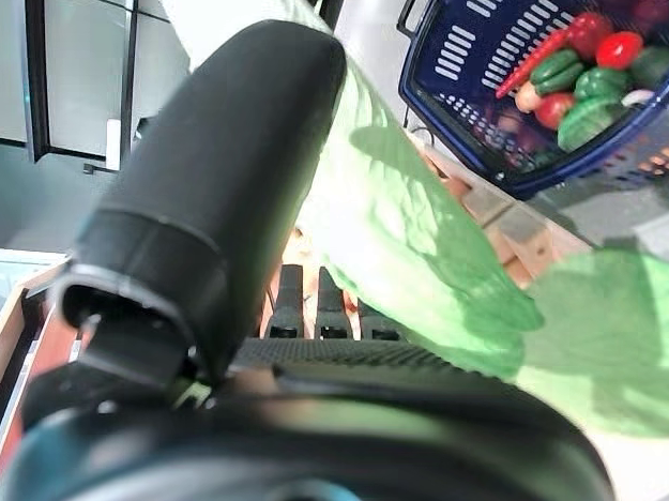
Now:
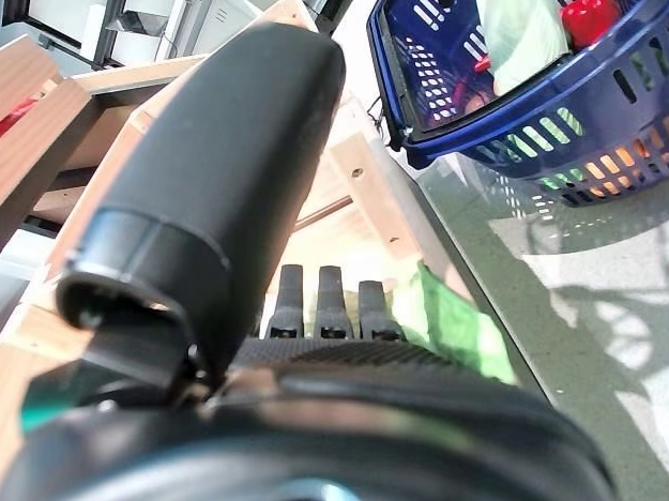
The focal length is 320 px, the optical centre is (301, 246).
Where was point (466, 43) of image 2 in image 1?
[483, 80]
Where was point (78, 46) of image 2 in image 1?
[103, 159]
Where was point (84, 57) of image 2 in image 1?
[110, 168]
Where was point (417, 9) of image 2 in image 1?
[439, 69]
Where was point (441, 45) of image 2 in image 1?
[467, 89]
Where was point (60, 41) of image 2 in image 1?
[85, 159]
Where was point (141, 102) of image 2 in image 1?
hidden
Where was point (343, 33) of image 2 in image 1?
hidden
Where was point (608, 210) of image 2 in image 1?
[662, 185]
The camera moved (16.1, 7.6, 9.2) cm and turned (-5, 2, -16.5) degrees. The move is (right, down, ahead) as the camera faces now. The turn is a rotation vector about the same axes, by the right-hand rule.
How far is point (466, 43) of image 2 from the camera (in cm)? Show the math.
Same point in image 1: (483, 80)
Lens distortion: small
Without the rotation = (483, 80) rotated by (5, -2, 16.5) degrees = (520, 107)
Parallax in y = 107 - 43 = 64 px
Pixels from centre = 107 - 246 = -139 px
Depth = (focal length * move down - pixels from centre * move ahead) / parallax = (320 * 7.6 - (-139) * 9.2) / 64 = (2432 - (-1278.8)) / 64 = 3710.8 / 64 = 58.0 cm
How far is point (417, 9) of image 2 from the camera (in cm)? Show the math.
Same point in image 1: (439, 69)
Lens distortion: small
Without the rotation = (439, 69) rotated by (5, -2, 16.5) degrees = (482, 82)
Parallax in y = 82 - 9 = 73 px
Pixels from centre = 82 - 246 = -164 px
Depth = (focal length * move down - pixels from centre * move ahead) / parallax = (320 * 7.6 - (-164) * 9.2) / 73 = (2432 - (-1508.8)) / 73 = 3940.8 / 73 = 54.0 cm
